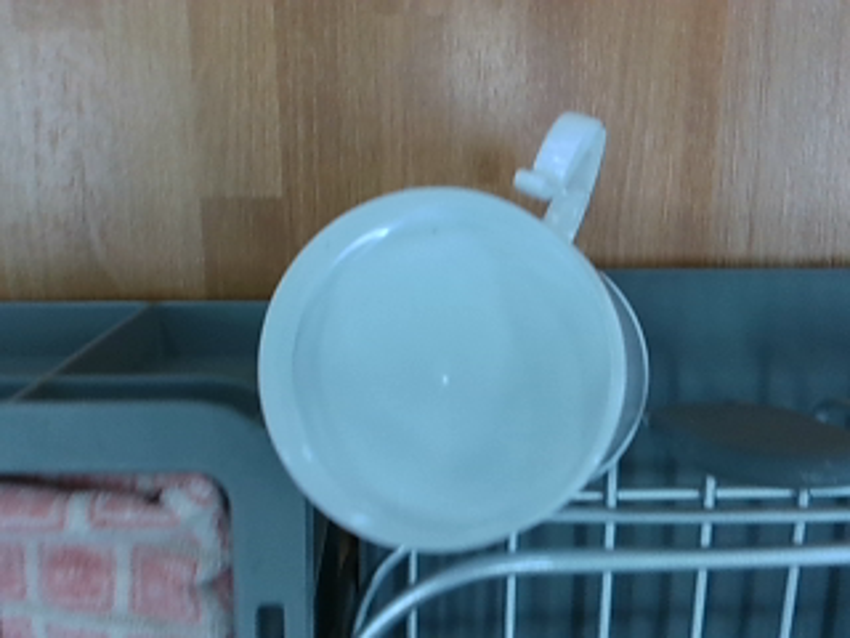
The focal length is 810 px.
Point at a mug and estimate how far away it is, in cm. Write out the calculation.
Location: (452, 365)
Edges: (397, 192), (541, 520)
Apparent span = √((541 − 397)² + (520 − 192)²) = 358 px
Real span ≈ 6.3 cm
Depth = focal length × real span / apparent span = 810 × 6.3 / 358 = 14.3 cm
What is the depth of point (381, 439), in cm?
15.1
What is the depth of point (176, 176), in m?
0.269
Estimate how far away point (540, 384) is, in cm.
14.8
